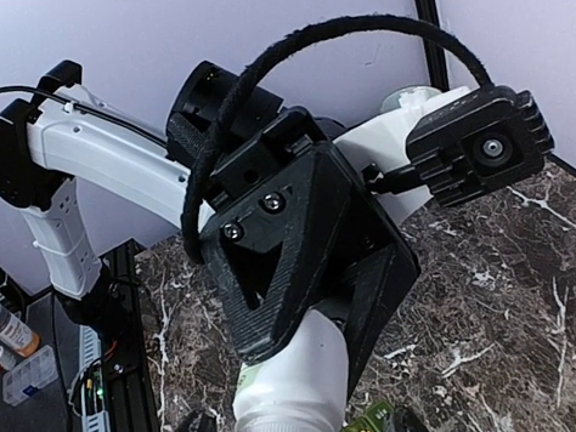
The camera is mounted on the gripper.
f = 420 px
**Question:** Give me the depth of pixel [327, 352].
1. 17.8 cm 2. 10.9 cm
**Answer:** 2

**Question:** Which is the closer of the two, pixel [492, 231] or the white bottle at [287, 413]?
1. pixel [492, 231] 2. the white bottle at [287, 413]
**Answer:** 2

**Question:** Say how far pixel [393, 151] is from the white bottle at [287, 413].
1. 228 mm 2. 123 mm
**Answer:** 2

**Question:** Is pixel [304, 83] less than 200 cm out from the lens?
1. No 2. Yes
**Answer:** 2

